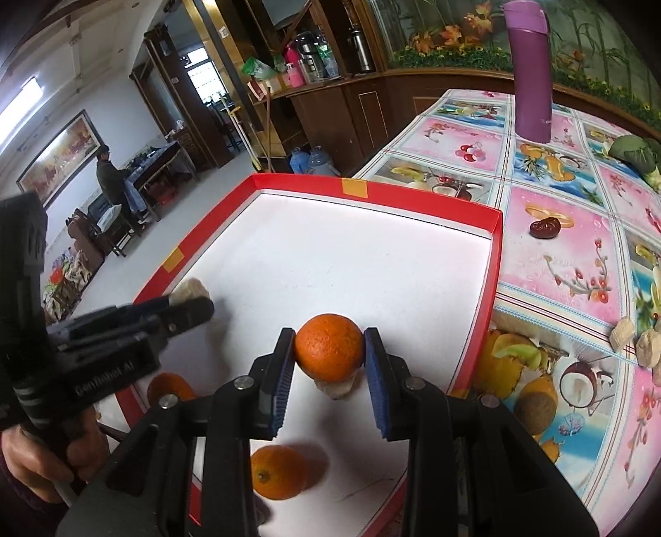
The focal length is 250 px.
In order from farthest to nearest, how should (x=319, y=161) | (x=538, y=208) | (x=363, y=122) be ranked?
(x=319, y=161)
(x=363, y=122)
(x=538, y=208)

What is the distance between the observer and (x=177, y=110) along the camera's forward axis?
2.615 meters

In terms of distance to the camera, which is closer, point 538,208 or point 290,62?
point 538,208

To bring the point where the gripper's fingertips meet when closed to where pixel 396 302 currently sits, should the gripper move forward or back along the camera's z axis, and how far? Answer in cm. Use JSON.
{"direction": "forward", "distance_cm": 2.9}

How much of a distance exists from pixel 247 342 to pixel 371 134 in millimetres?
1475

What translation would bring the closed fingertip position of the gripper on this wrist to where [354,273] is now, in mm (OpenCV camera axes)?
(18, -36, 53)

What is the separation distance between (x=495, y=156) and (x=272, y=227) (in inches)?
11.09

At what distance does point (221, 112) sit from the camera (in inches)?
124.44

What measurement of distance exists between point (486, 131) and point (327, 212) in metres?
0.296

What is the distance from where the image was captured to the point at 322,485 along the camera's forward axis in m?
0.100

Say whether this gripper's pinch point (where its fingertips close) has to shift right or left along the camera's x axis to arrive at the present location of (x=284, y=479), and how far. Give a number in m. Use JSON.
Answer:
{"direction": "left", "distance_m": 0.021}

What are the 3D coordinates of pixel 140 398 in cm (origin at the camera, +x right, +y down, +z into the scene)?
(-16.4, 11.1, 15.8)

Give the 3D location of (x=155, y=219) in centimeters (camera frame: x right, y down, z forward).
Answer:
(-235.2, -71.9, 285.9)

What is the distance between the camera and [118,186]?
89.01 inches

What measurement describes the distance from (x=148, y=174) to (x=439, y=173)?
358.0 cm

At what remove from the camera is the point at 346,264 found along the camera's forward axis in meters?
0.189

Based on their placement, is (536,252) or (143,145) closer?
(536,252)

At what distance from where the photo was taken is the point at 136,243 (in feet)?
8.675

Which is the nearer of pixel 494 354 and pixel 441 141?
pixel 494 354

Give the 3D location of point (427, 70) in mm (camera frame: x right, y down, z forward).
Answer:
(485, -973, 866)

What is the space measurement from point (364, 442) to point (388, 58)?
5.059 feet

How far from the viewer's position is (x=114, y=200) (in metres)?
2.288

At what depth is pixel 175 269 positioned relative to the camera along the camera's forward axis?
0.230 metres

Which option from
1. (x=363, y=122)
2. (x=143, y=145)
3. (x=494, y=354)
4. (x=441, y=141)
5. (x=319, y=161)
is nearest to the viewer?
(x=494, y=354)

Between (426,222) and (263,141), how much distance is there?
2.137 meters

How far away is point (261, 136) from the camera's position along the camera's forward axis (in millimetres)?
1895

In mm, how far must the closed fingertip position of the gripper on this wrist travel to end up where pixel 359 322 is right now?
34
